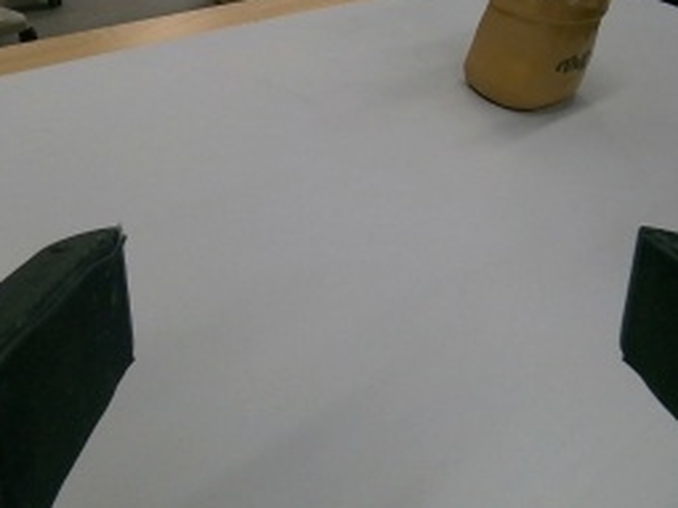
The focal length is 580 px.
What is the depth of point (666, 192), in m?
0.325
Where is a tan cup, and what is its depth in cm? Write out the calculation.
Pixel: (538, 27)
Edges: (486, 13), (592, 54)
Size in the image = sqrt((592 - 486)^2 + (54 - 13)^2) = 114 px
Physical size ≈ 7.5 cm
Depth = focal length * physical size / size in the image = 580 * 7.5 / 114 = 38.2 cm
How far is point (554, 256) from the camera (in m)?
0.278
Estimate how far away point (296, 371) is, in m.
0.221
